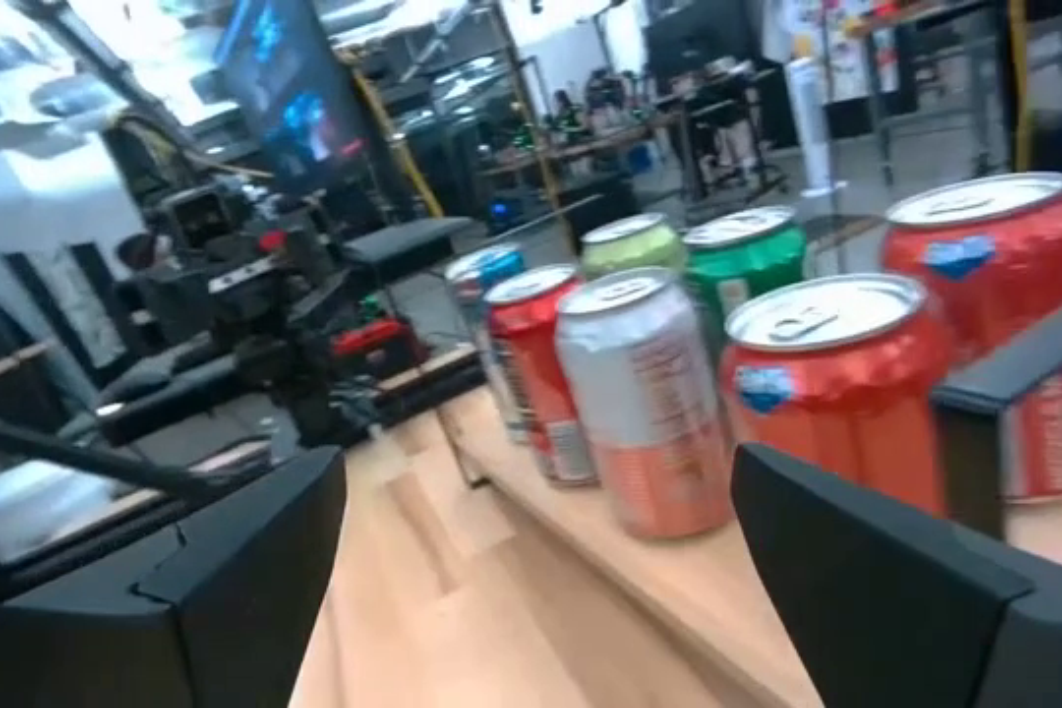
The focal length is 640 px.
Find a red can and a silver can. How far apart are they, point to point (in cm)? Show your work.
Red can: at (524, 297), depth ~ 35.5 cm
Silver can: at (634, 356), depth ~ 27.6 cm
Gap in the image plane ~ 5.5 cm
Depth gap = 35.5 - 27.6 = 7.9 cm
Straight-line distance = sqrt(gap in the image plane**2 + depth gap**2) = sqrt(5.5**2 + 7.9**2) = 9.6 cm
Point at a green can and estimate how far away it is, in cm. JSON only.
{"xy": [634, 242], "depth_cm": 40.3}
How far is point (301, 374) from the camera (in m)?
0.679
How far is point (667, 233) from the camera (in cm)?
40.7
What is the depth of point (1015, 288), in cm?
21.2
